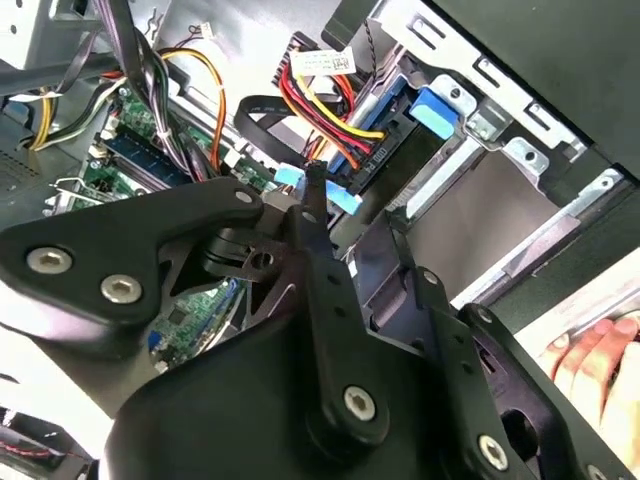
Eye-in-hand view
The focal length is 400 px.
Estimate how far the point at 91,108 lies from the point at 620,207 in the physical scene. Approx. 336 mm
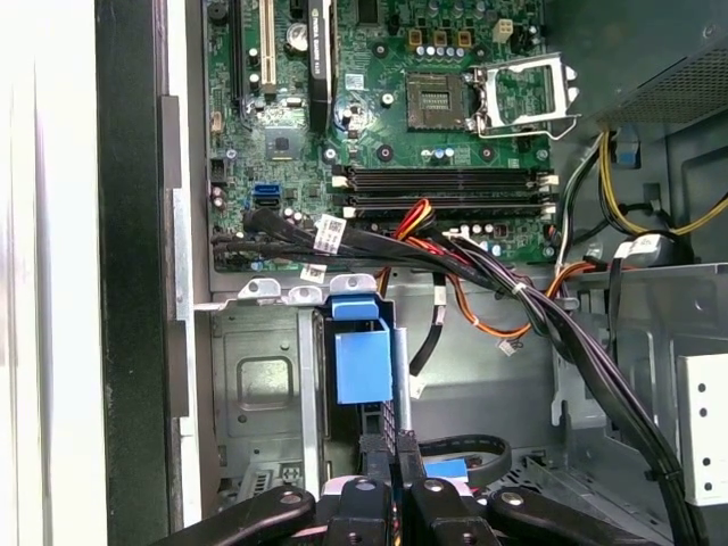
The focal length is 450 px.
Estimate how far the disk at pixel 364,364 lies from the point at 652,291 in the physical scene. Approx. 174 mm
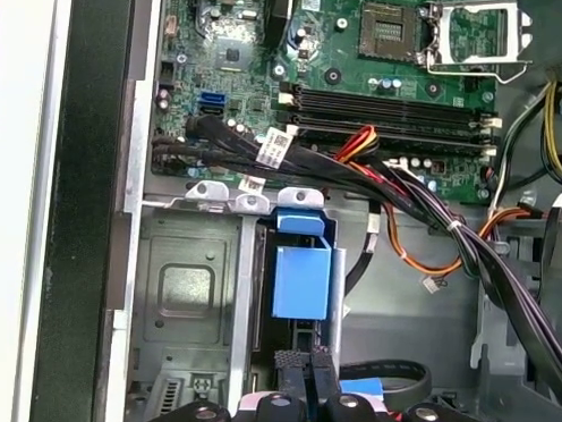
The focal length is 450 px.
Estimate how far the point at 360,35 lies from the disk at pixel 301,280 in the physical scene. Approx. 215 mm
